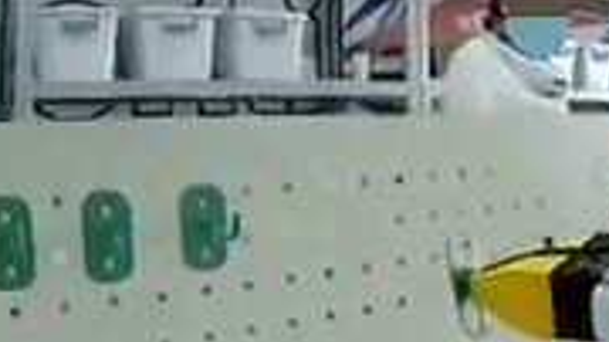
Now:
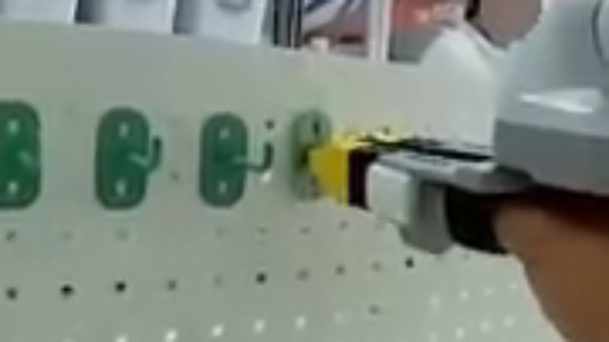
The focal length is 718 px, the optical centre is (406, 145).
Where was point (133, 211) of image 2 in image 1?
[124, 283]
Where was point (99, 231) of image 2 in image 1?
[95, 304]
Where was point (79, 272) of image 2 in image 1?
[80, 341]
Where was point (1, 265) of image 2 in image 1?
[10, 341]
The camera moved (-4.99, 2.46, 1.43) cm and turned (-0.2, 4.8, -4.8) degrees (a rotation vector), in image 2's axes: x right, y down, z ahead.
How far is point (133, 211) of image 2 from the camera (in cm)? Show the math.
In image 1: (124, 283)
Lens distortion: too large to triangulate
Depth ≈ 30.5 cm
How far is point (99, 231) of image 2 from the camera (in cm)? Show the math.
In image 1: (95, 304)
Lens distortion: too large to triangulate
Depth ≈ 29.4 cm
